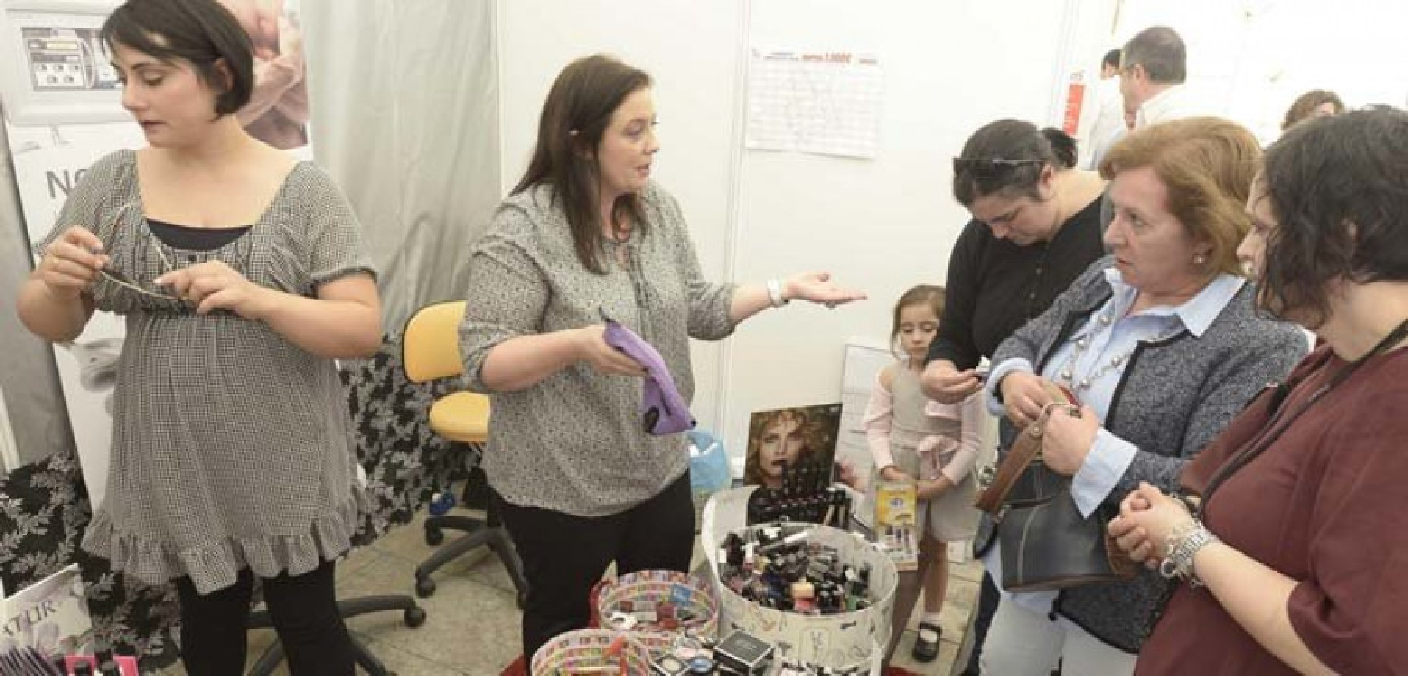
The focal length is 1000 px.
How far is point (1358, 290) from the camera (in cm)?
106.2
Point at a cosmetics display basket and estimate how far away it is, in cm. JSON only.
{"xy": [651, 598], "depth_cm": 164.1}
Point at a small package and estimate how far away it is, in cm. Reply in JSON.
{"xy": [897, 523], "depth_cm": 205.1}
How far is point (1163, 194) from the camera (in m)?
1.42
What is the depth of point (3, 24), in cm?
181.7
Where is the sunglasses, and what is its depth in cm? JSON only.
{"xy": [991, 165], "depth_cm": 181.3}
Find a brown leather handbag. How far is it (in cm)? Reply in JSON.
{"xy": [1047, 524], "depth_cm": 149.9}
